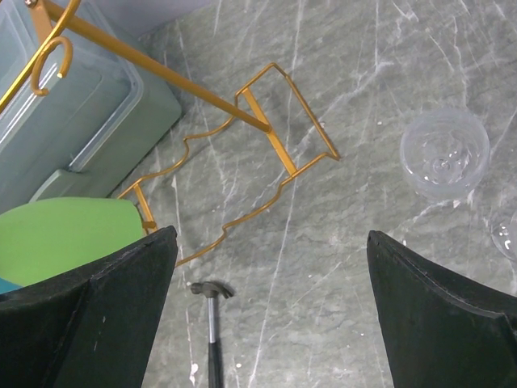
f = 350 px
> A gripper heading camera-right to come level with the hammer @ (212, 288) halts here. Which error is this, overshot or stopped short?
overshot
> Does the rack @ (54, 18) come after or before the image centre in a right-to-left scan?
after
